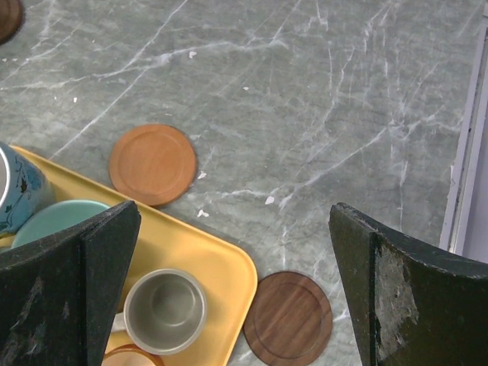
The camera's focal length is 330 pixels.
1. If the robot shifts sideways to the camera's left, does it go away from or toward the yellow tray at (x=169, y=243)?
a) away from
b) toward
b
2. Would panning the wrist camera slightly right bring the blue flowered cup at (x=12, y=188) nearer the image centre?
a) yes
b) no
b
